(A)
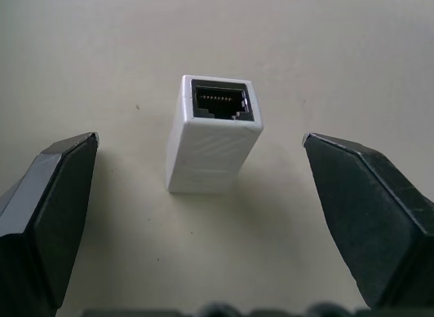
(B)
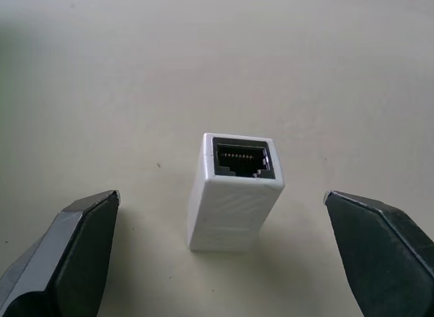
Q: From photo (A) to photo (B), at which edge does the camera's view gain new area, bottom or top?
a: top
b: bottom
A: a: top
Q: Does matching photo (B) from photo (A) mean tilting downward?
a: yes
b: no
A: b: no
